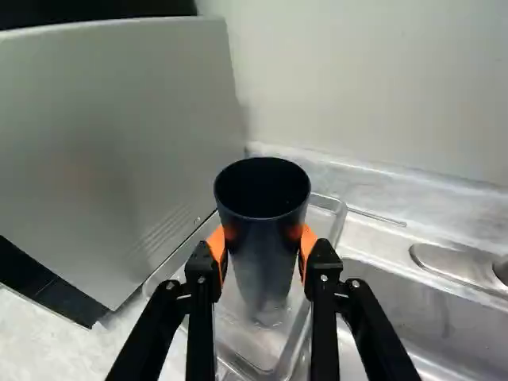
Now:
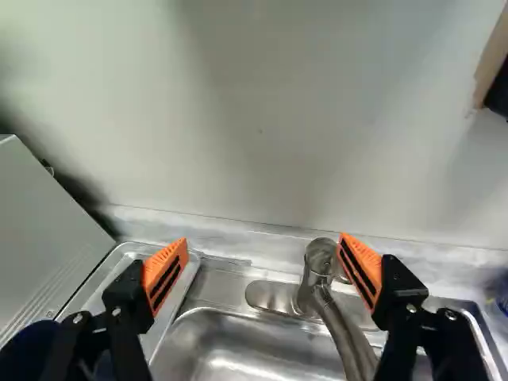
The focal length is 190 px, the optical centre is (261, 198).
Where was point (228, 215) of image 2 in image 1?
[398, 158]
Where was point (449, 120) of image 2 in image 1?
out of view
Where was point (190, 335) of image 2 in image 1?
hidden
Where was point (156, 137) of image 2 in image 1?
[367, 37]
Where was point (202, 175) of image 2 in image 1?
[399, 94]
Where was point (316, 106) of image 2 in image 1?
out of view
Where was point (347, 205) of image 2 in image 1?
out of view
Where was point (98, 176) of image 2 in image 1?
[254, 101]
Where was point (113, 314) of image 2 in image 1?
on the gripper
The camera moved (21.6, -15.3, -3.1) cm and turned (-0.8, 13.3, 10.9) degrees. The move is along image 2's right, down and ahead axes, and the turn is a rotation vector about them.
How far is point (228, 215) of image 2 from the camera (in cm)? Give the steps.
Same point in image 1: (398, 158)
Lens distortion: small
Corrected for the turn = (398, 158) rotated by (0.8, -13.3, -10.9) degrees = (332, 142)
Disparity in x = 332 - 228 = 104 px
Pixels from centre = 332 - 261 = 71 px
Depth = (focal length * move right - pixels from centre * move ahead) / disparity = (190 * 21.6 - 71 * (-3.1)) / 104 = (4104 - (-220.1)) / 104 = 4324.1 / 104 = 41.6 cm
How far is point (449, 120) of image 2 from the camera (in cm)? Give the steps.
Same point in image 1: out of view, so can't triangulate
Depth ~ 21.4 cm
